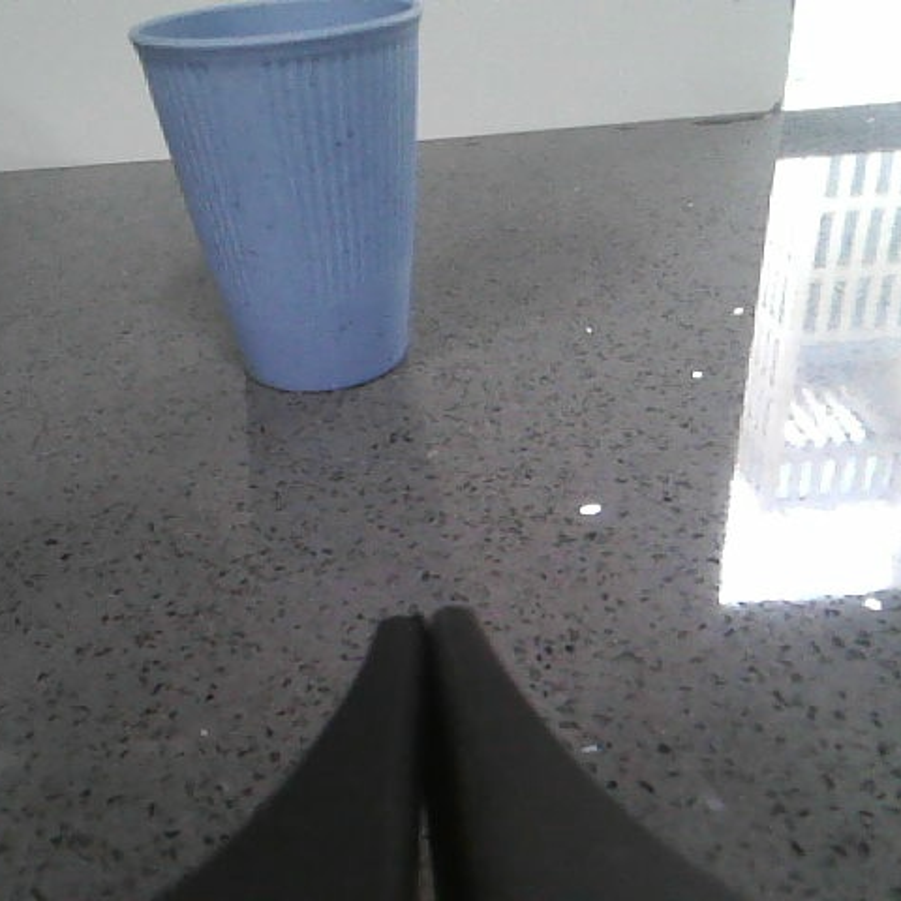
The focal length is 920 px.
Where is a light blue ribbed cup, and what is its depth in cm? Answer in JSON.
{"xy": [284, 98], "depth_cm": 24.0}
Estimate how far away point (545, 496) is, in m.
0.239
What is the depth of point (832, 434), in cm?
25.5
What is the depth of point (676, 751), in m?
0.169
